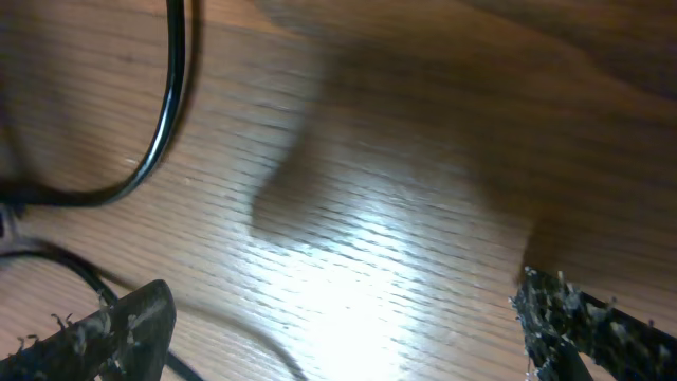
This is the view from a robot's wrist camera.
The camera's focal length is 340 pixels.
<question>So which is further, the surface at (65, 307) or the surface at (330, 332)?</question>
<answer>surface at (65, 307)</answer>
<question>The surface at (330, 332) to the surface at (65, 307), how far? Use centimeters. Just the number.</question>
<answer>13.4</answer>
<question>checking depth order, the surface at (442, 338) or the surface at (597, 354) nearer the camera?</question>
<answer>surface at (597, 354)</answer>
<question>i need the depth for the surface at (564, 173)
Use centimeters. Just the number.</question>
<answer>8.9</answer>
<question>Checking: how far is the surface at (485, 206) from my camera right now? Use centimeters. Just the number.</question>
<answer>9.7</answer>
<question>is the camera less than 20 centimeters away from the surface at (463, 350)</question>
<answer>Yep</answer>
